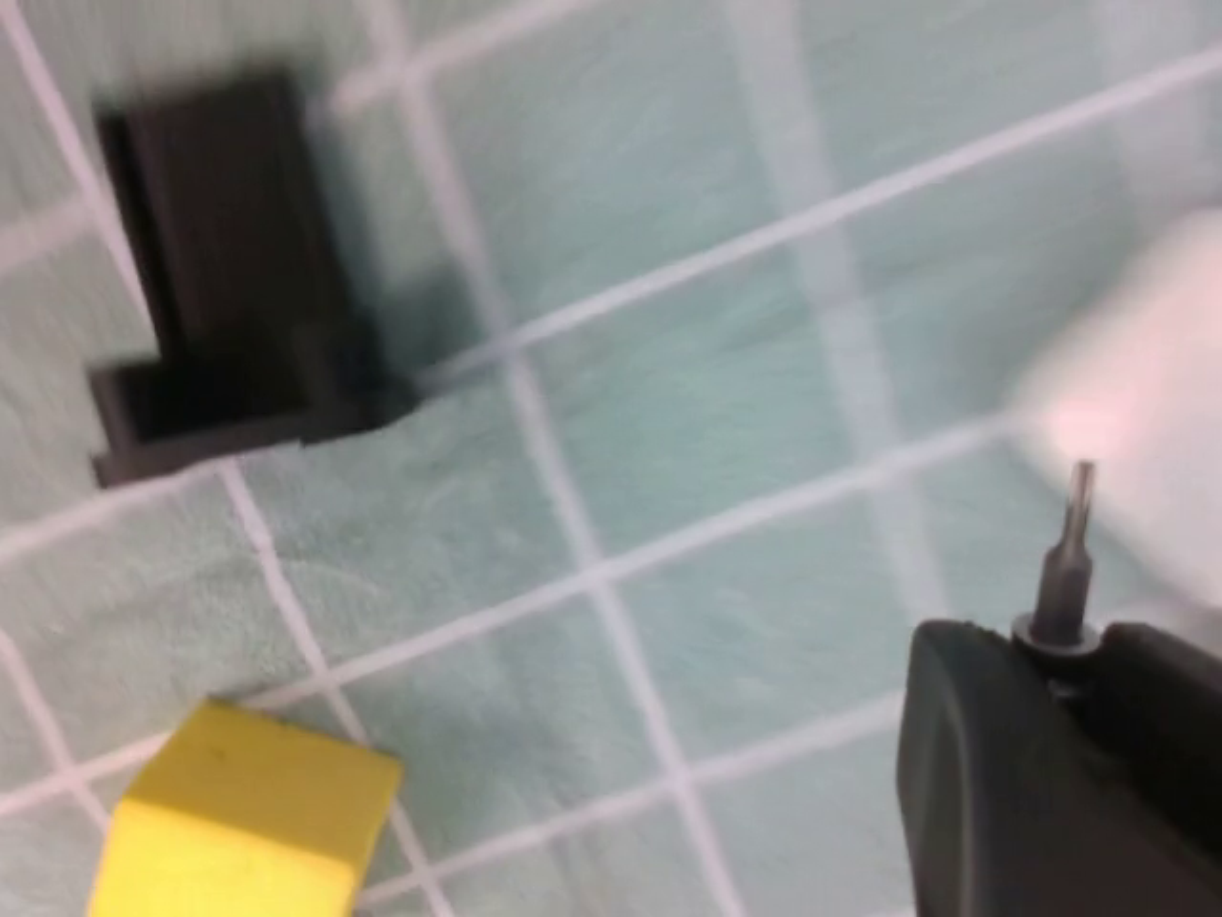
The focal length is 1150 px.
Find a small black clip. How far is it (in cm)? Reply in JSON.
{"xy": [231, 268], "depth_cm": 16.1}
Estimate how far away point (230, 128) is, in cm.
15.8
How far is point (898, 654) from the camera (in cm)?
19.1
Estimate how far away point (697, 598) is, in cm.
19.0
